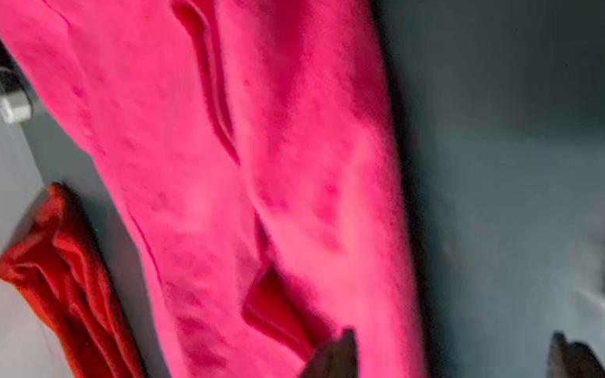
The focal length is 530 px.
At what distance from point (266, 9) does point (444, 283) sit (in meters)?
0.076

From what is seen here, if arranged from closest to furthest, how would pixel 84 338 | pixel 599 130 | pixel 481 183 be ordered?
pixel 599 130
pixel 481 183
pixel 84 338

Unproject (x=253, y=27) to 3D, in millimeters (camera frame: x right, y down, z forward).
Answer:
(-10, -32, 114)

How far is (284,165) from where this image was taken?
0.425 ft

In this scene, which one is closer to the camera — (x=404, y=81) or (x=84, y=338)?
(x=404, y=81)

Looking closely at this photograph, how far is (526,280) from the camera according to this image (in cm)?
11.2

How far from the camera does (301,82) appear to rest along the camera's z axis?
121 mm

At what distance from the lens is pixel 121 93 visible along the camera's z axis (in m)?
0.222

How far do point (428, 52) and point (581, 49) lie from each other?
36 millimetres

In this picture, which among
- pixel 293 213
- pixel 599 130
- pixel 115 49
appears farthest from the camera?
pixel 115 49

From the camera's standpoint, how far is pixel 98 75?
9.11 inches

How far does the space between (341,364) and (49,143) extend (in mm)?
475

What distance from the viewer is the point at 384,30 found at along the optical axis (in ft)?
0.385

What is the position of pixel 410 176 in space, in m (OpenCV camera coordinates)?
(0.027, -0.003, 0.131)

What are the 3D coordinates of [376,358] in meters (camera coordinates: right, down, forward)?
(0.021, 0.041, 0.149)

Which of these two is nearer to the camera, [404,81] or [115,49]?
[404,81]

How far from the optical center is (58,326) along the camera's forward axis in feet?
1.820

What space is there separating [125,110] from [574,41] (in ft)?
0.603

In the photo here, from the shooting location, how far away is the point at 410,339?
13.9cm

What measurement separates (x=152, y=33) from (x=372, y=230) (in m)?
0.104

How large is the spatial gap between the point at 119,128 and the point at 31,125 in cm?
36.4

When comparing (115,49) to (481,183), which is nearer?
(481,183)

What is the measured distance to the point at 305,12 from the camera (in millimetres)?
115
